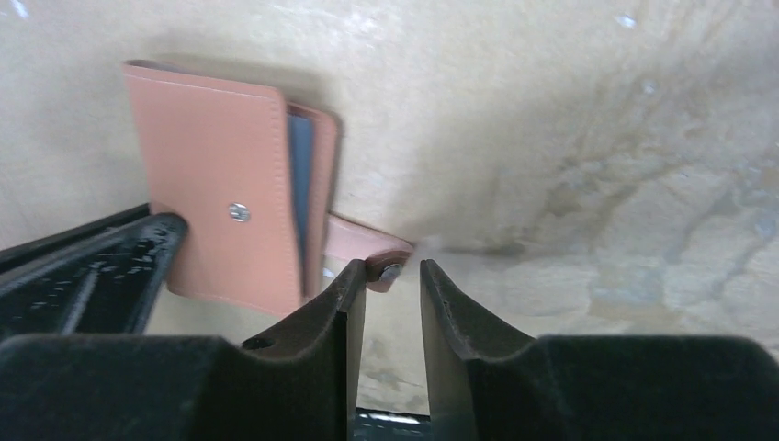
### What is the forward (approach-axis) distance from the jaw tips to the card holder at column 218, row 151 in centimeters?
approx. 3.2 cm

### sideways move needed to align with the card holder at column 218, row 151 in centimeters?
left: 6.4 cm

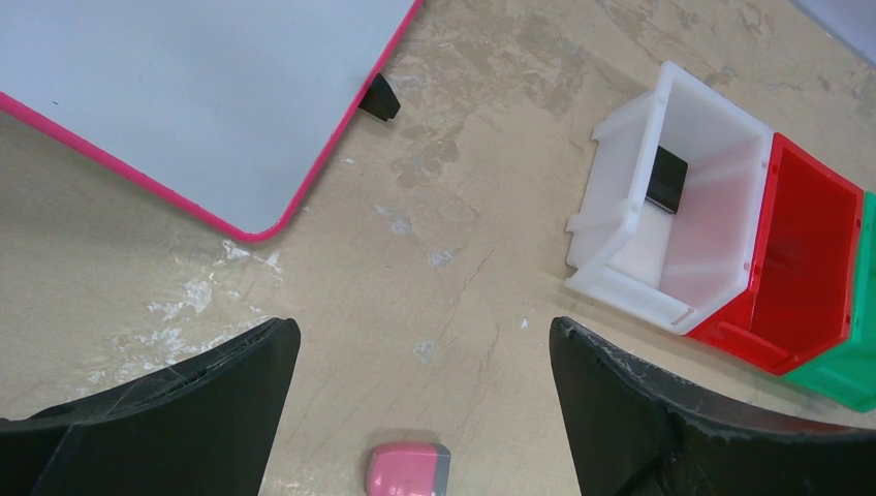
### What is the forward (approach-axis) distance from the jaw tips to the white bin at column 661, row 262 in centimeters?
approx. 18.6 cm

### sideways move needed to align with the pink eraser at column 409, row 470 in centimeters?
left: 1.5 cm

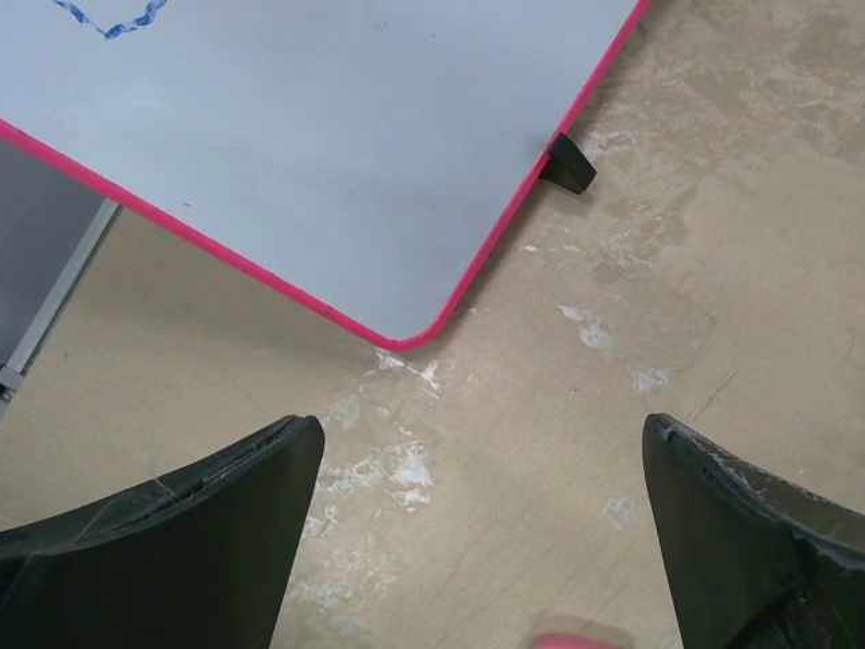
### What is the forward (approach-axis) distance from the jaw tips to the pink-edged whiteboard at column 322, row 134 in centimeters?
approx. 14.5 cm

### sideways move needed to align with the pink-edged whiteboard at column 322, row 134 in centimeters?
left: 7.1 cm

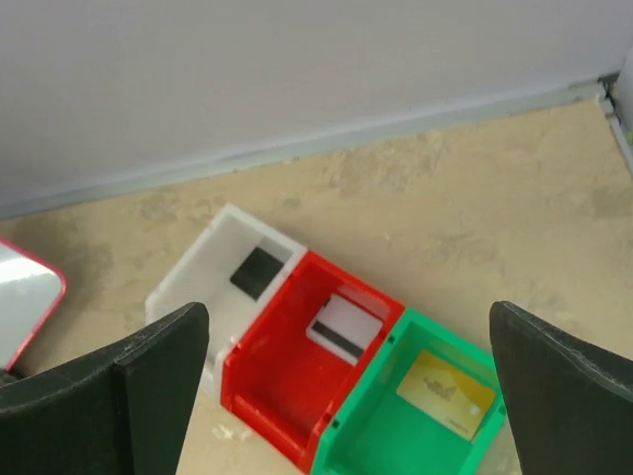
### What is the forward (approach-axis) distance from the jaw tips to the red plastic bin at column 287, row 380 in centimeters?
approx. 14.0 cm

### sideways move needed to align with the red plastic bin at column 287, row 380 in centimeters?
left: 6.9 cm

